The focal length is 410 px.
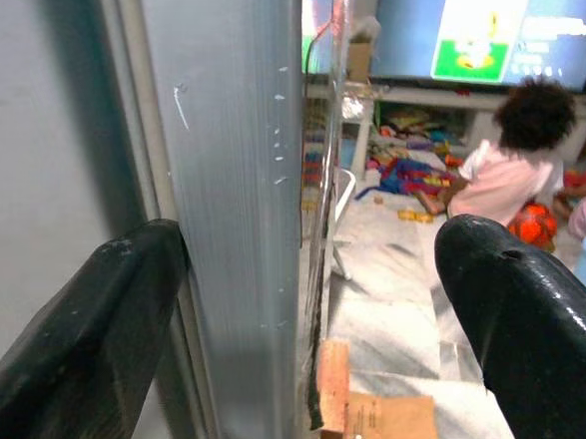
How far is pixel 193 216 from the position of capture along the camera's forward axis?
0.092 meters

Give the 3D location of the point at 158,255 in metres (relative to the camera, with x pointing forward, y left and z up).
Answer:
(0.086, 0.029, -0.008)

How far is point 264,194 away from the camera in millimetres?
85

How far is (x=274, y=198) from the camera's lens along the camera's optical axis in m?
0.086

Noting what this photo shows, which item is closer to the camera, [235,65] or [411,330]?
[235,65]

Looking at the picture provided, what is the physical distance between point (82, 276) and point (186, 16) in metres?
0.049

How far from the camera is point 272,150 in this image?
80 millimetres

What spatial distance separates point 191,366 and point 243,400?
19 mm

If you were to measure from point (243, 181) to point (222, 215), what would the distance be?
0.034ft

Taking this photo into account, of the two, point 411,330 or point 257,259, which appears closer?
point 257,259

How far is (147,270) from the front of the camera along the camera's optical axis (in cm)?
8.0

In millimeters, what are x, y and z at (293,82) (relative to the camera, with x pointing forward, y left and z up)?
(75, 0, 25)

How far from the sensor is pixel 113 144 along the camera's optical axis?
0.091 metres

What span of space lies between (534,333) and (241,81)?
0.219 ft

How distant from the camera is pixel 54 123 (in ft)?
0.273

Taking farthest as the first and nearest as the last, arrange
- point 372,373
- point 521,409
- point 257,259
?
point 372,373 → point 257,259 → point 521,409

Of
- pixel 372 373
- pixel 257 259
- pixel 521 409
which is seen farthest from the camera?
pixel 372 373

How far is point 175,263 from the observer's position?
9.5 centimetres

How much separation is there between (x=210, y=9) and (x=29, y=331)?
0.060 meters

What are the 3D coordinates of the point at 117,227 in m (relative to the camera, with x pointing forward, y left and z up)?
(0.102, 0.044, -0.002)

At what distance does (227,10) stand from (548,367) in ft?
0.258

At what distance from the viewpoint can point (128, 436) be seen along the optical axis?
74mm

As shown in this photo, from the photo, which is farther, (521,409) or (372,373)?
(372,373)
